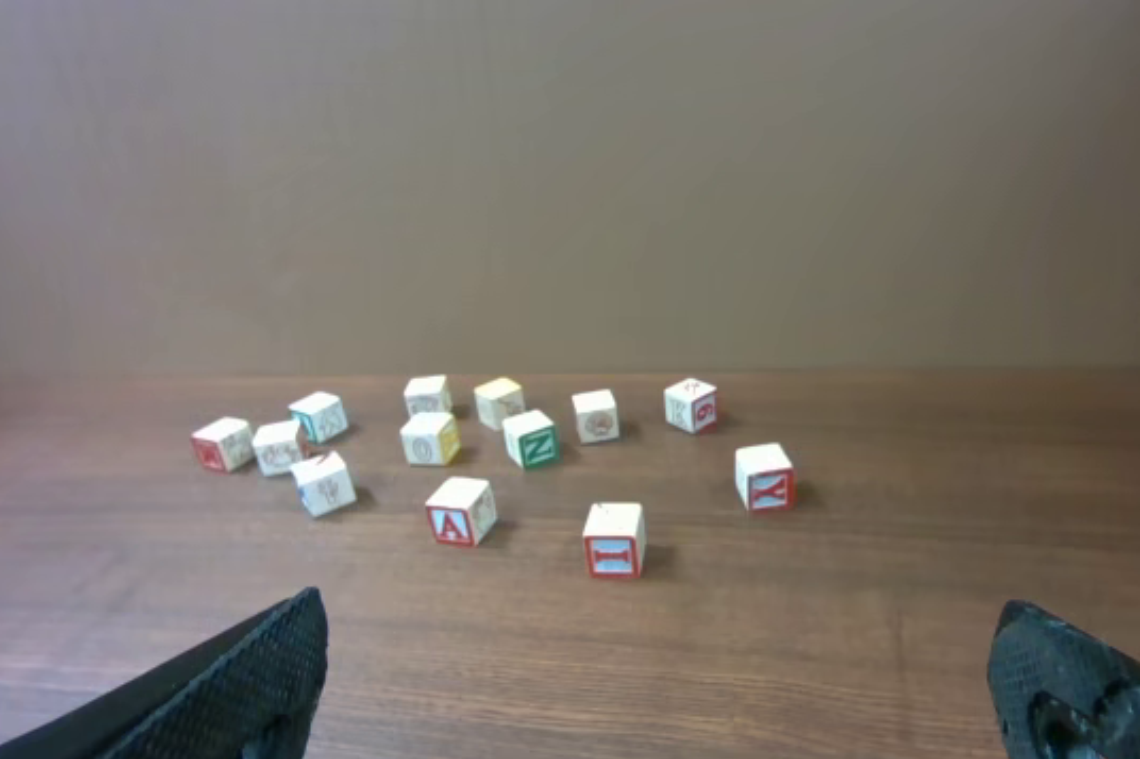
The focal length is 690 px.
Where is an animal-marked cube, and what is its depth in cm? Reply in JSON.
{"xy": [615, 521], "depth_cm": 38.4}
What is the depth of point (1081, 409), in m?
0.513
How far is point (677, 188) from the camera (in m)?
0.564
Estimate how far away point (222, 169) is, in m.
0.615
